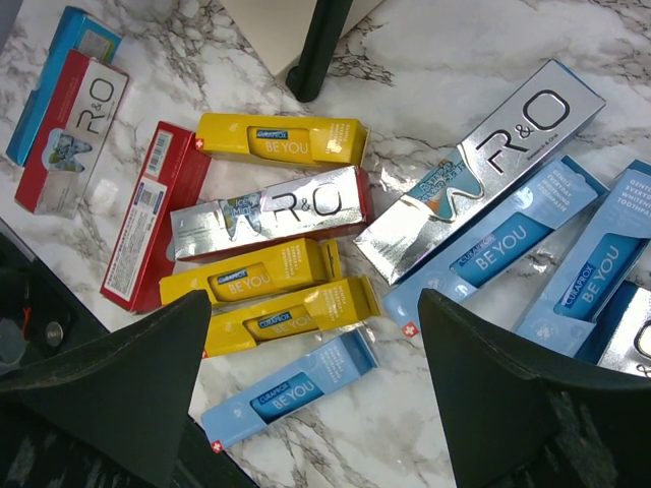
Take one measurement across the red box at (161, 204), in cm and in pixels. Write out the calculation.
Real span ≈ 18.4 cm
Opposite edges: (126, 308), (187, 130)
Apparent span = √((187 − 126)² + (308 − 130)²) = 188 px
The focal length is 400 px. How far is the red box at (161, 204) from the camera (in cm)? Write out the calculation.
Depth = focal length × real span / apparent span = 400 × 18.4 / 188 = 39.1 cm
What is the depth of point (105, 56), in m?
0.465
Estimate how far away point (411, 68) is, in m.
0.340
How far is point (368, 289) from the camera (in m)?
0.332
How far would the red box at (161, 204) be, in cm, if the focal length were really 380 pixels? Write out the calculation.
Depth = focal length × real span / apparent span = 380 × 18.4 / 188 = 37.2 cm
